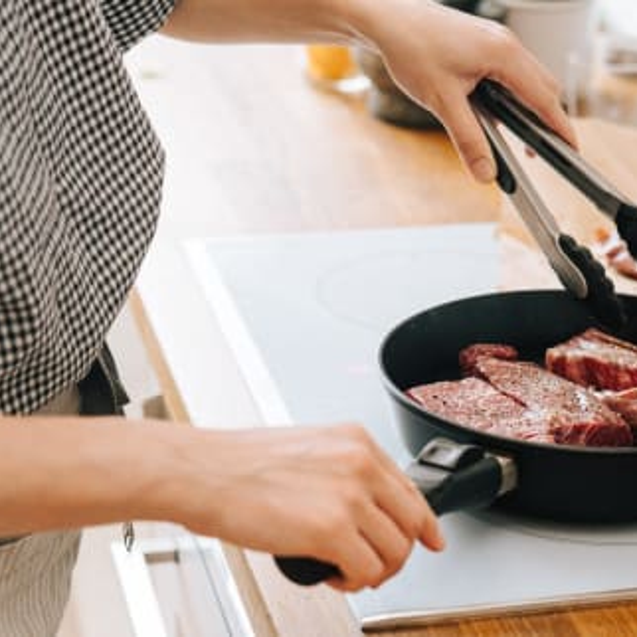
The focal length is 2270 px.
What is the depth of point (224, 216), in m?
2.078
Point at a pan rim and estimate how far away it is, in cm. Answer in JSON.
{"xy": [600, 452], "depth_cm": 143.5}
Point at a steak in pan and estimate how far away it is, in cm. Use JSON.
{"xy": [523, 402], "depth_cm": 155.7}
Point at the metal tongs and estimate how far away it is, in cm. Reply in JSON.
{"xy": [594, 190], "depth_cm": 156.2}
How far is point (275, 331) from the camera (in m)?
1.809
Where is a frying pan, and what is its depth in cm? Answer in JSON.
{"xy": [564, 465], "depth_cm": 144.6}
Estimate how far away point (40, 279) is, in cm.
131.5
